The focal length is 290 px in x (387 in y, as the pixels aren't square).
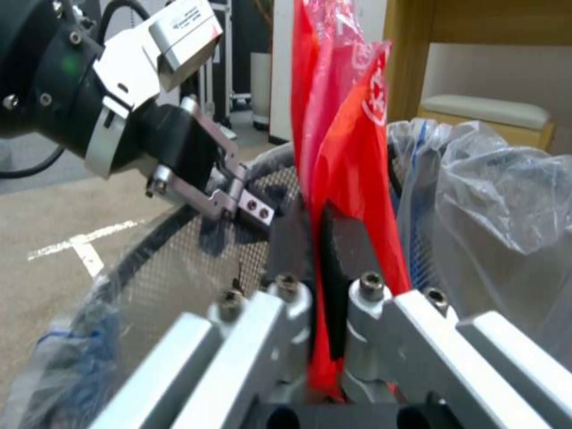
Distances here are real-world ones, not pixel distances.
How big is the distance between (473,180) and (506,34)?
1265 mm

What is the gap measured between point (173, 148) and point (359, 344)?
0.130m

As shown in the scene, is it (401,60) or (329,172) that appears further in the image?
(401,60)

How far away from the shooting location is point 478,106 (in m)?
0.904

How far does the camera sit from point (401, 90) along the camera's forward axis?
4.036 ft

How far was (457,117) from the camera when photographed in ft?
3.046

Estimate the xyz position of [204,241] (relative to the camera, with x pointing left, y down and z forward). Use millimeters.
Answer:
(59, 14, 208)

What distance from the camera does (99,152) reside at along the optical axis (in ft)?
0.540

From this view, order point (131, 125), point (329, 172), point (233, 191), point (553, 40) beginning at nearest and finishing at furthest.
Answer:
point (329, 172) < point (131, 125) < point (233, 191) < point (553, 40)

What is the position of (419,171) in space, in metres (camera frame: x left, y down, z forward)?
(-0.090, -0.022, 0.199)

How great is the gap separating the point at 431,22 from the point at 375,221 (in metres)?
1.407

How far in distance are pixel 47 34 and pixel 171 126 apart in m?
0.065

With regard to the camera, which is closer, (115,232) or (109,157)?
(109,157)

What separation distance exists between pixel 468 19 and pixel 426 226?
4.218ft

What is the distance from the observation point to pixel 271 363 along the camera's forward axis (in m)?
0.071

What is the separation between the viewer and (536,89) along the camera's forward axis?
117.4cm

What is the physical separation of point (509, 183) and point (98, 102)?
0.232 m

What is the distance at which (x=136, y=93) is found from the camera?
0.165 meters

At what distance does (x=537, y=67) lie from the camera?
3.803 feet

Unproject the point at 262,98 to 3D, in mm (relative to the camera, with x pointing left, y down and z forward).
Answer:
(211, -737, 2453)

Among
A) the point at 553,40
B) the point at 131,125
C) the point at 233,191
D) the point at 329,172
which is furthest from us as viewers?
the point at 553,40

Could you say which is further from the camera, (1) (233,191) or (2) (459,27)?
(2) (459,27)

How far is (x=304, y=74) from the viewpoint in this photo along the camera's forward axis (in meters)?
0.129
